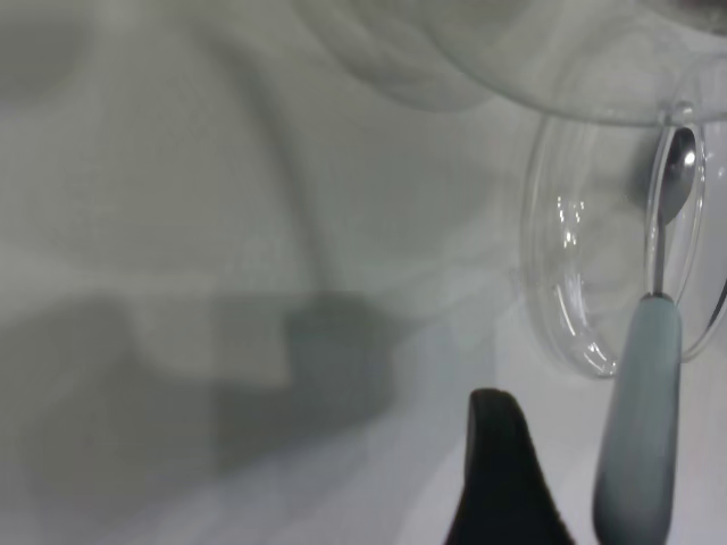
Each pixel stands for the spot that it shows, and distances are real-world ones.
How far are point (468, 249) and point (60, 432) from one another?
97mm

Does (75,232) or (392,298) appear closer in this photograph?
(75,232)

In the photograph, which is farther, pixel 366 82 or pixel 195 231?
pixel 366 82

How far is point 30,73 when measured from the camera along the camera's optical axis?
8.9cm

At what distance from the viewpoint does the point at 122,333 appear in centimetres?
10.4

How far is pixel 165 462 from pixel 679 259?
20.2 centimetres

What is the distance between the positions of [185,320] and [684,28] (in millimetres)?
187

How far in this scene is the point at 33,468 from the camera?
9.8 cm

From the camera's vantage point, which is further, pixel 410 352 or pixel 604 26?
pixel 604 26

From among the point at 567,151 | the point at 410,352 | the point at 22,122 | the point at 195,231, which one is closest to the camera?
the point at 22,122

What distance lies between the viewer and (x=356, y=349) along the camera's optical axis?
0.14 metres

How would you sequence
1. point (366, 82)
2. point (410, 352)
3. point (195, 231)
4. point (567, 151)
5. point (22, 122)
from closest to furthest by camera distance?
point (22, 122)
point (195, 231)
point (366, 82)
point (410, 352)
point (567, 151)

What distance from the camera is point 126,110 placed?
0.10m

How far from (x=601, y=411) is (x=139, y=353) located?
16.9cm

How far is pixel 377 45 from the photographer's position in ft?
0.43

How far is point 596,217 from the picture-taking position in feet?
0.66

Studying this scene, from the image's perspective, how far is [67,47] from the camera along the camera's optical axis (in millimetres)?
92

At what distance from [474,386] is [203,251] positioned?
0.09 m

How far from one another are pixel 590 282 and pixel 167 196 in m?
0.14

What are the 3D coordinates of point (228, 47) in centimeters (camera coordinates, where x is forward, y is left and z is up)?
(10.9, 2.2, 3.6)

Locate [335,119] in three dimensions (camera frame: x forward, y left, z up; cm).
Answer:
(12.7, 0.6, 2.9)

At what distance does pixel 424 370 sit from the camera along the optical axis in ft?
0.52

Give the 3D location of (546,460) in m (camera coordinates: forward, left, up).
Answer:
(0.209, -0.052, -0.054)
